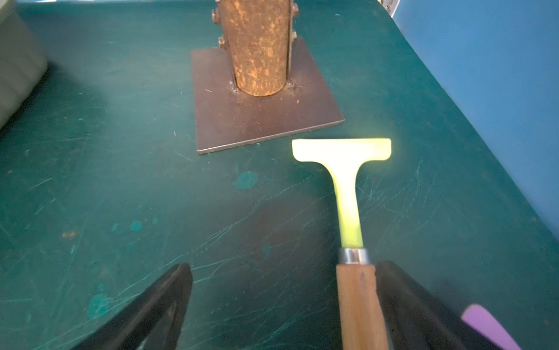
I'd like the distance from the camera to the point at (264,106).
I'd estimate 20.9cm.

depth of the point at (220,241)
Roughly 14.6cm.

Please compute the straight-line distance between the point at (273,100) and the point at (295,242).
Looks like 13.9cm.

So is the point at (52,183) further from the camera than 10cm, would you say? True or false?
true

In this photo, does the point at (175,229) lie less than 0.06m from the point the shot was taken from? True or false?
false

